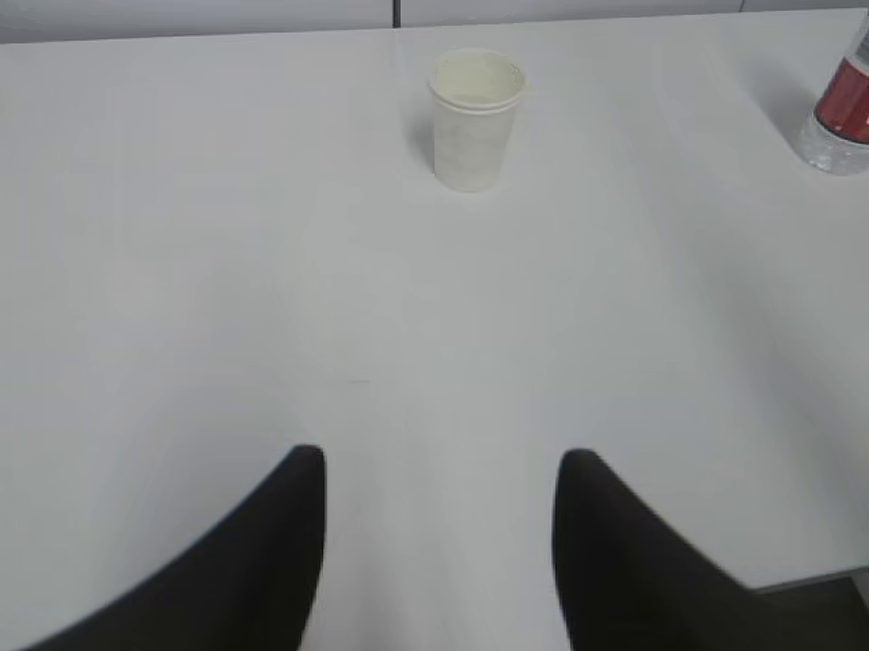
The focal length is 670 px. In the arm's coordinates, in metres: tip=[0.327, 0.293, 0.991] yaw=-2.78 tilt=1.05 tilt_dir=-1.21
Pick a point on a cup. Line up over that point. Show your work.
Cup: at (475, 82)
Spot straight below the gripper: below the picture
Gap right in the picture ≈ 0.027 m
Gap up in the picture ≈ 0.398 m
Picture right, in the arm's axes = (cos(yaw), sin(yaw)) = (cos(-2.78), sin(-2.78)) = (-0.935, -0.354)
Picture up, in the arm's axes = (-sin(yaw), cos(yaw)) = (0.354, -0.935)
Move = gap right * picture right + gap up * picture up = 0.027 * (-0.935, -0.354) + 0.398 * (0.354, -0.935) = (0.116, -0.382) m
Goal = tip + move = (0.327, 0.293) + (0.116, -0.382) = (0.443, -0.089) m
Length of the move = sqrt(0.116^2 + (-0.382)^2) = 0.399 m
Lined up before moving (within 0.02 m)? 0.399 >= 0.02, so no
